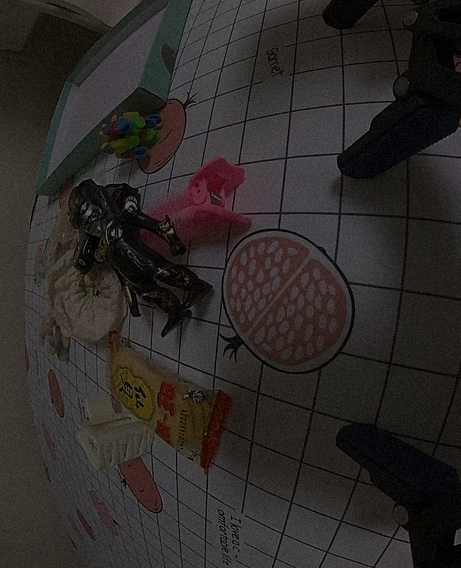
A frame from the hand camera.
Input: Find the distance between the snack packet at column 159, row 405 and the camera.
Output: 0.146m or so.
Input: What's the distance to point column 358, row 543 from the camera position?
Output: Approximately 0.092m.
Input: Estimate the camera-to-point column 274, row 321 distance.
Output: Depth: 0.132m.
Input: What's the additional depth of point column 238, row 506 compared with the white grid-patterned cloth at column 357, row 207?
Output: Depth difference is 0.030m.
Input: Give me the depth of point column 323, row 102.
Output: 0.120m, roughly.
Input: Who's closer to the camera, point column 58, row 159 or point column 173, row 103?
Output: I'd say point column 173, row 103.
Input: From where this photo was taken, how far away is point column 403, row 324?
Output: The camera is 0.096m from point column 403, row 324.
